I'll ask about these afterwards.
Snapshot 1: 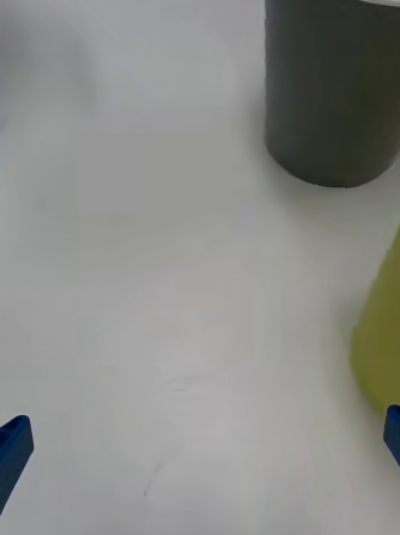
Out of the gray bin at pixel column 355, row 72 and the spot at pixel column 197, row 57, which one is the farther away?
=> spot at pixel column 197, row 57
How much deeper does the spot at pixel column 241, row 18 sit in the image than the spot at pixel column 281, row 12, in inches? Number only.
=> 11.1
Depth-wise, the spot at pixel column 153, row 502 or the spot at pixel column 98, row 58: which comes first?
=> spot at pixel column 153, row 502
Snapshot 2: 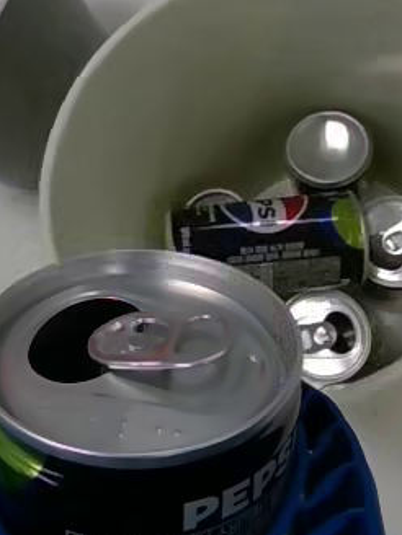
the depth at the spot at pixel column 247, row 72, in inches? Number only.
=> 14.7
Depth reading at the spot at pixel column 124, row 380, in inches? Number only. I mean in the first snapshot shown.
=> 16.6
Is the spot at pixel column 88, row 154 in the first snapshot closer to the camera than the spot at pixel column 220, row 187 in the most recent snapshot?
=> No
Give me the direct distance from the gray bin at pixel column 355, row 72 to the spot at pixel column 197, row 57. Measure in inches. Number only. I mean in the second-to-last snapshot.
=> 12.1
